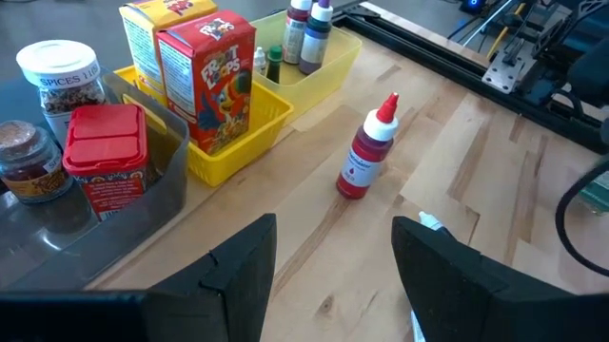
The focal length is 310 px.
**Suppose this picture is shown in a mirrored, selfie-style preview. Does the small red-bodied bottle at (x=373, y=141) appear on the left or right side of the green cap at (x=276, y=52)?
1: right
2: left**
2: left

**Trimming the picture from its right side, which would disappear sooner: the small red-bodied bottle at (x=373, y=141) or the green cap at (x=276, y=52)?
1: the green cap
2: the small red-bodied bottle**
2: the small red-bodied bottle

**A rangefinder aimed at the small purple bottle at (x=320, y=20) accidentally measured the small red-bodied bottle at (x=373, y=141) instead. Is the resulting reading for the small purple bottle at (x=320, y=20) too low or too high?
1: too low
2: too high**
1: too low

